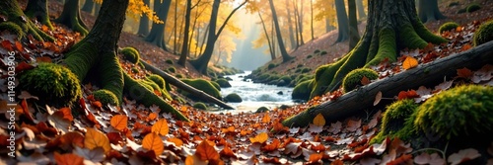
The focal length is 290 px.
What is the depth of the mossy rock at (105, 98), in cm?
371.3
